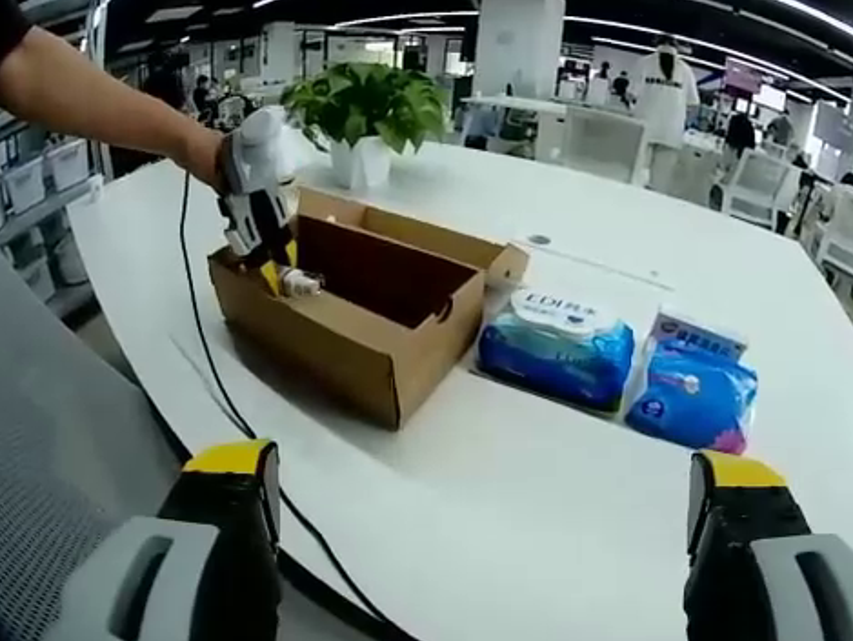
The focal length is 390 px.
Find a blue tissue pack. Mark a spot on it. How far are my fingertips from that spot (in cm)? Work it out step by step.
Where the fingertips would meet: at (516, 431), depth ≈ 12.8 cm
Blue tissue pack: at (557, 346), depth ≈ 34.9 cm
Forward = object depth − fingertip depth = 34.9 − 12.8 = 22.1 cm
Right of the fingertips ≈ 5.7 cm
Down from the fingertips ≈ 1.2 cm
Straight-line distance = √(forward² + right² + down²) = √(22.1² + 5.7² + 1.2²) = 22.9 cm
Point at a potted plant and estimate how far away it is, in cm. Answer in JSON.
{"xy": [359, 110], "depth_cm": 70.6}
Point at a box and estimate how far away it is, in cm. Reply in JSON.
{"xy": [395, 315], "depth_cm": 44.6}
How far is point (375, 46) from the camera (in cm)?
522.5
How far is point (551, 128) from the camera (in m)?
3.068
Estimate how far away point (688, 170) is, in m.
2.623
